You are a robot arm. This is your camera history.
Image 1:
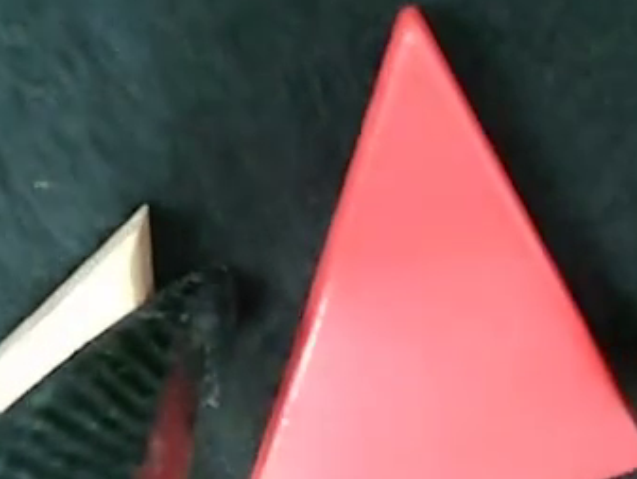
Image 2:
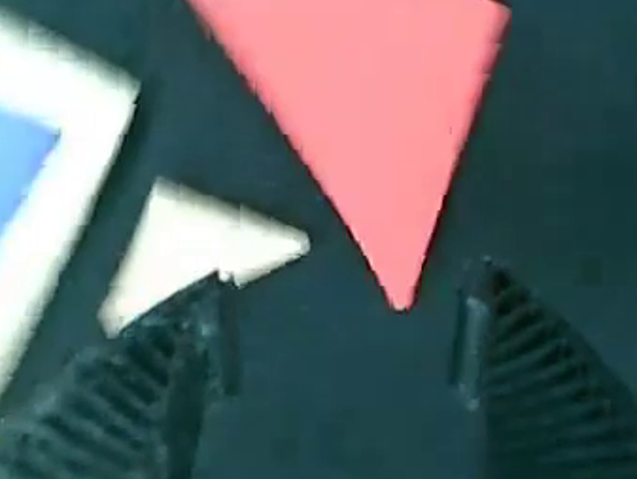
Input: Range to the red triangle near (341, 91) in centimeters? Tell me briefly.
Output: Maybe 18.0 cm.
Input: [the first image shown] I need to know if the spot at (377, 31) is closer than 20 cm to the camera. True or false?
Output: true
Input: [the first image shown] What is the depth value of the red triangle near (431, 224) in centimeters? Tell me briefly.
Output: Roughly 10.0 cm from the viewpoint.
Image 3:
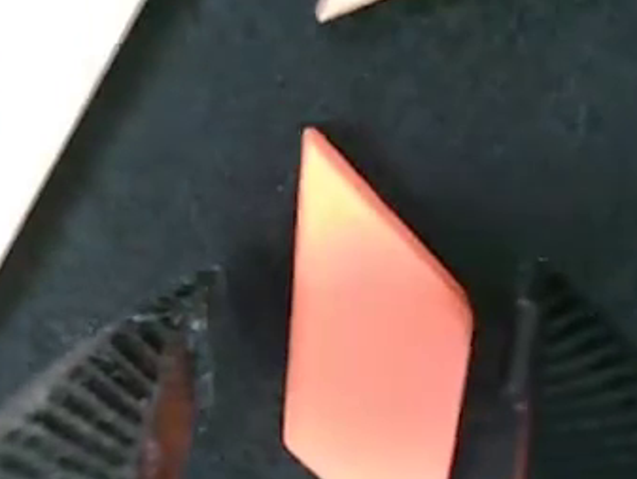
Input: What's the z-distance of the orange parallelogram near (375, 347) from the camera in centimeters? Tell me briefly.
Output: Estimated at 11.9 cm.
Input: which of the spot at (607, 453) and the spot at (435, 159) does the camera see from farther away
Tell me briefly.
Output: I think the spot at (435, 159).
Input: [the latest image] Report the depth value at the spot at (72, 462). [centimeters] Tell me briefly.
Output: Approximately 9.3 cm.
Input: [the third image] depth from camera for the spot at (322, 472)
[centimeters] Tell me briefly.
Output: About 13.2 cm from the camera.
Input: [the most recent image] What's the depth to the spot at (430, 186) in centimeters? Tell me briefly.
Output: Maybe 11.9 cm.
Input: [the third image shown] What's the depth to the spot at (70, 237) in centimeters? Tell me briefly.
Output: 12.1 cm or so.
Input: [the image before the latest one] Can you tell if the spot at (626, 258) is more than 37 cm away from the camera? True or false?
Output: false
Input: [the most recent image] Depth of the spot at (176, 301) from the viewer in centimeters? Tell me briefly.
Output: It's 12.1 cm away.
